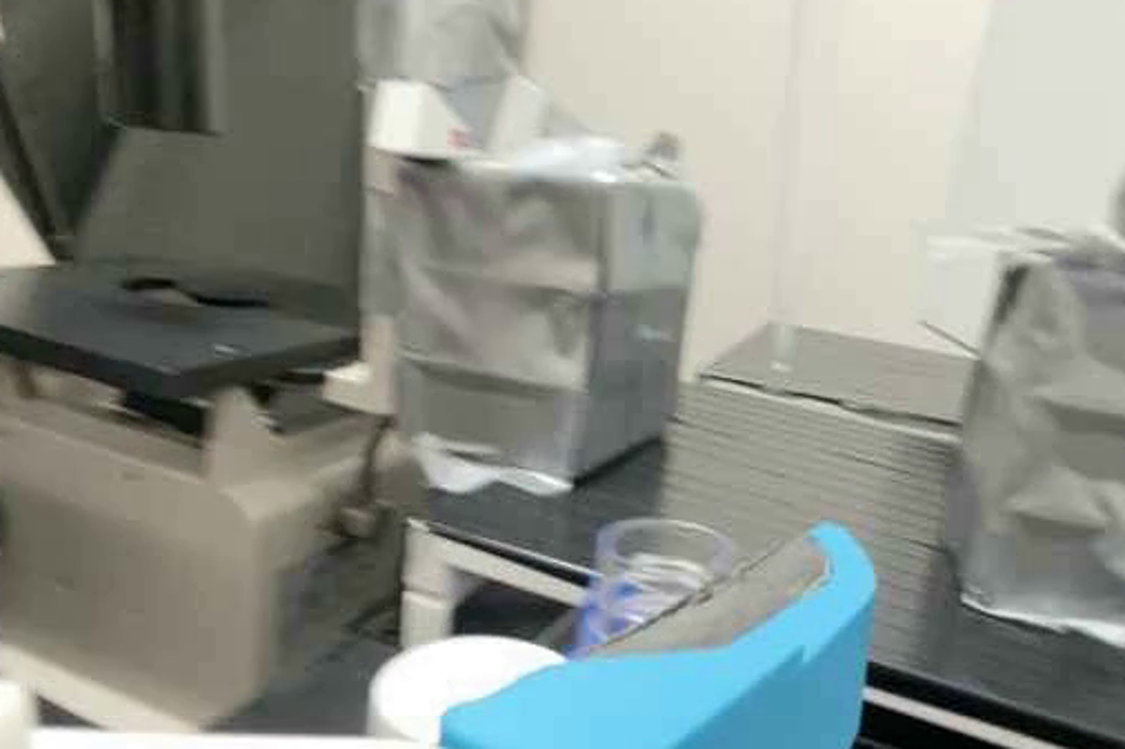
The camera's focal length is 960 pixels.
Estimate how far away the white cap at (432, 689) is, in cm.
18.7
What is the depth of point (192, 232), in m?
1.000
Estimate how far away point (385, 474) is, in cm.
44.9
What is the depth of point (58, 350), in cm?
37.0
